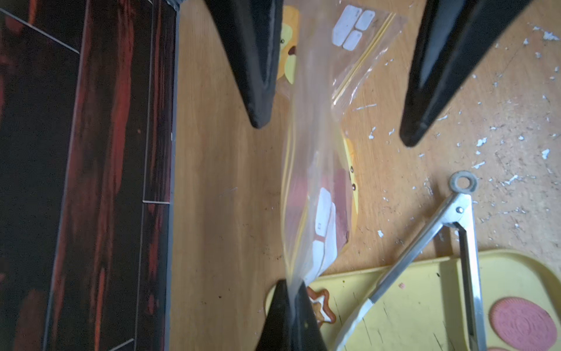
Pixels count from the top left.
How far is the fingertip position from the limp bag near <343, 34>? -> The limp bag near <343, 34> is 33.3 centimetres away.
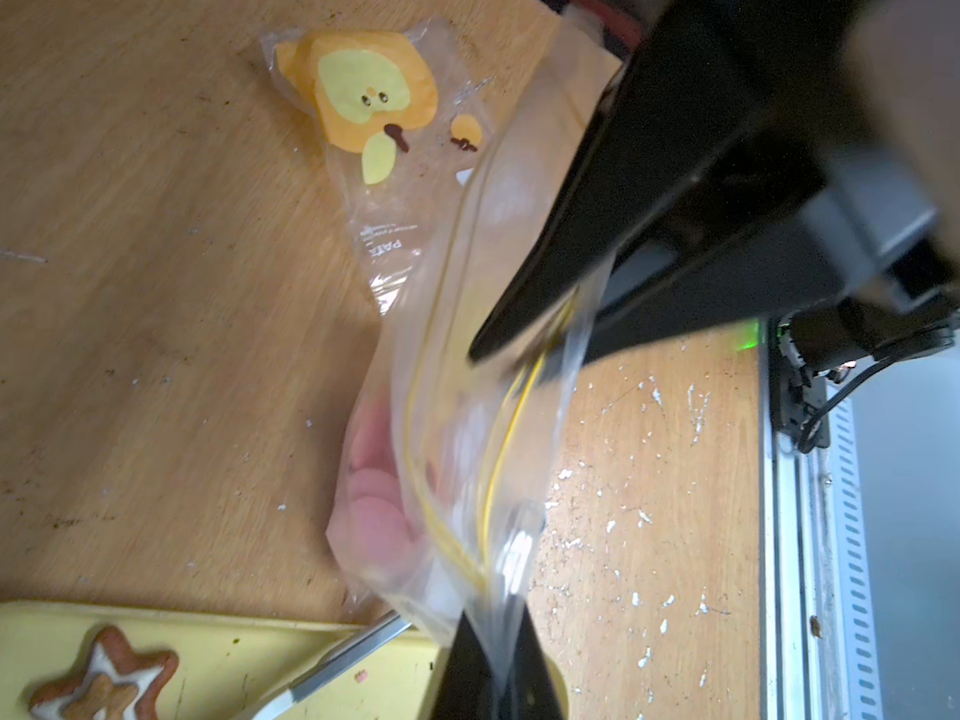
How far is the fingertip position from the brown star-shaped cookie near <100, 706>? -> The brown star-shaped cookie near <100, 706> is 21.1 centimetres away.
